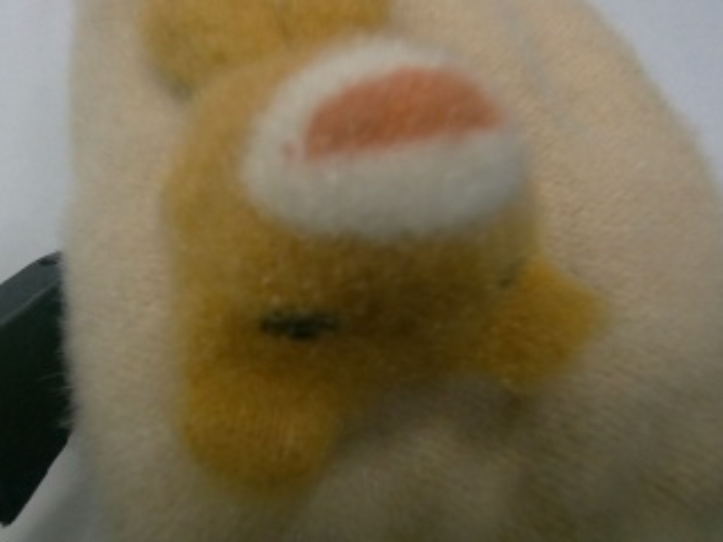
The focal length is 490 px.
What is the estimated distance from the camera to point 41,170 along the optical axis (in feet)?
0.34

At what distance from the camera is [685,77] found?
11.9 cm

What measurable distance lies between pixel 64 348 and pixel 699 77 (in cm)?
14.5

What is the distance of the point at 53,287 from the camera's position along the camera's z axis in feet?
0.22

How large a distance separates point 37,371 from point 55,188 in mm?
56

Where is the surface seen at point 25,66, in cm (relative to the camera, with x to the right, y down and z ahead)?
(-8.0, -4.9, 11.2)

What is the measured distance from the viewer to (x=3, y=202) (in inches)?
4.03

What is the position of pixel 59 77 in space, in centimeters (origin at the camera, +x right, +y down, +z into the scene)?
(-7.2, -4.6, 11.1)

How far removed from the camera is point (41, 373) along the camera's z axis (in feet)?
0.21

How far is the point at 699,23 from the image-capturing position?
0.407 feet

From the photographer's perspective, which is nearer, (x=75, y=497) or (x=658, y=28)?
(x=75, y=497)

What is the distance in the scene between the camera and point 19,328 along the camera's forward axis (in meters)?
0.06

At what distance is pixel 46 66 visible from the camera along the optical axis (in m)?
0.11

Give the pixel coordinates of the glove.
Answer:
(401,281)

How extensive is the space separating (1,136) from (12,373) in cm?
7.4
